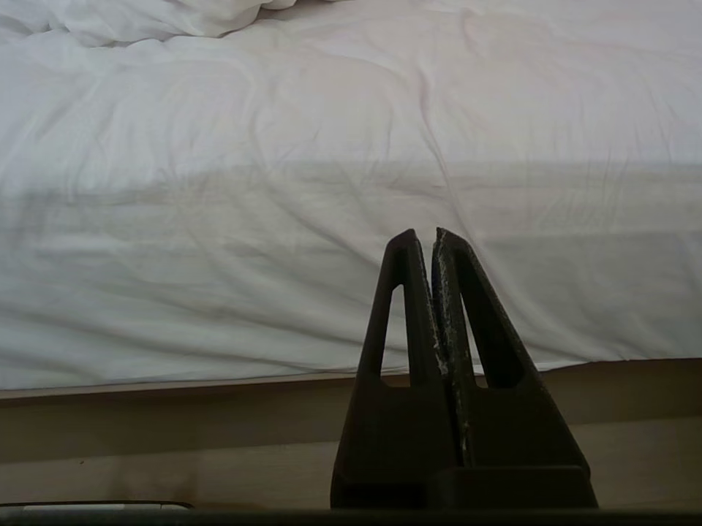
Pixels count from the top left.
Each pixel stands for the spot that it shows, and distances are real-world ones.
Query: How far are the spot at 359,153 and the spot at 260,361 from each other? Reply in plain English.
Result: About 0.235 m apart.
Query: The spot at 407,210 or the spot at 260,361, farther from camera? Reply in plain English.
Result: It would be the spot at 260,361.
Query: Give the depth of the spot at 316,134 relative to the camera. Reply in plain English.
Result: About 0.375 m from the camera.
